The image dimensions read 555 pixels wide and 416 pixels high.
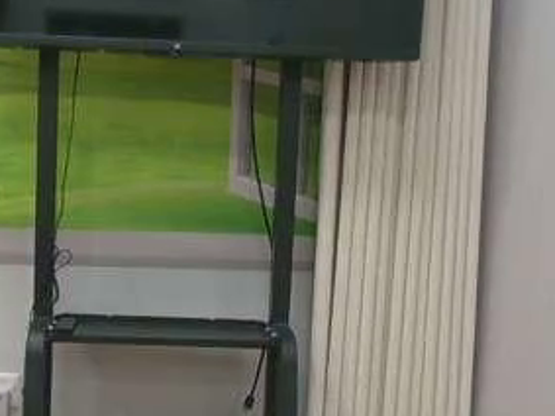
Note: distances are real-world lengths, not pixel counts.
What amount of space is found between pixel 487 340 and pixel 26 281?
1.049 m

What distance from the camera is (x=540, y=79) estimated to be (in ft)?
5.406

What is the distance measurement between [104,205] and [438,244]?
2.456 feet

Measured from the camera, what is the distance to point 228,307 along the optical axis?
1.810m

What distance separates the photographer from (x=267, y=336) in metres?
1.598

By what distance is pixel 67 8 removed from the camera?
1.483 meters

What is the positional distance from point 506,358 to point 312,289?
1.458ft

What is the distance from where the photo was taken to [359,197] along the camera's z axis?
5.657ft

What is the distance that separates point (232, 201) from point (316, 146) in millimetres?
229

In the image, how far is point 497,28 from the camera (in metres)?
1.806

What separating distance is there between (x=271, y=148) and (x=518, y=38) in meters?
0.560

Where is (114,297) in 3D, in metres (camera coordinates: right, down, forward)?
(-0.379, 0.208, 1.752)

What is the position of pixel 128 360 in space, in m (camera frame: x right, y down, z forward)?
(-0.349, 0.358, 1.758)

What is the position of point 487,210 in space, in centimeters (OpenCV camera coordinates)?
(45.9, 1.2, 180.4)

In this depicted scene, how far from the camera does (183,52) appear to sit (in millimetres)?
1518

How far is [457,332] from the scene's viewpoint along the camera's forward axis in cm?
177.4

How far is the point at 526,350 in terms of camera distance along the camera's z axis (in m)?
1.631

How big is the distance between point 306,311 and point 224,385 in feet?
0.874
